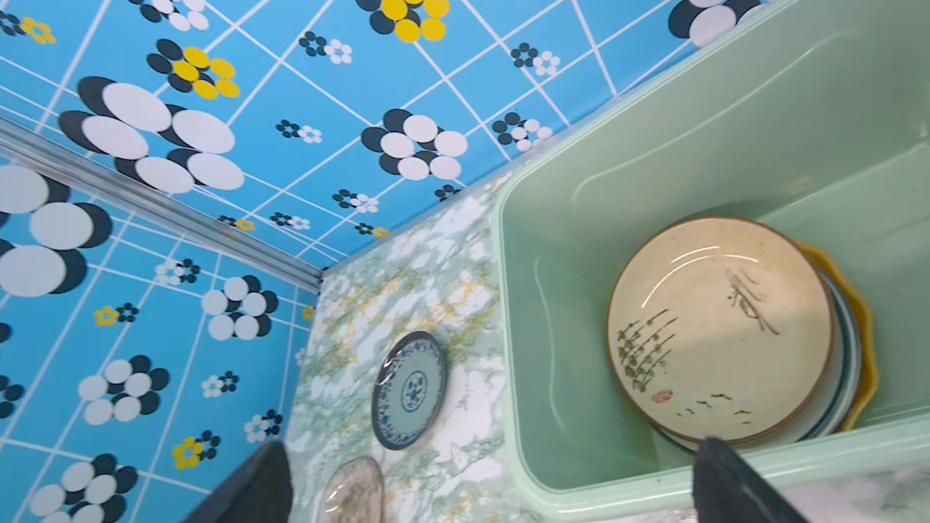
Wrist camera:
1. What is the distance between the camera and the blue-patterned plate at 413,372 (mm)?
678mm.
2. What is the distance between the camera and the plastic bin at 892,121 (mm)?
367mm.
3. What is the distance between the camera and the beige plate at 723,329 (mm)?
389mm.
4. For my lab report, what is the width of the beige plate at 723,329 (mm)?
173mm.
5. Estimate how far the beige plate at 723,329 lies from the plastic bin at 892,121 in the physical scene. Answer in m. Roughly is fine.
0.20m.
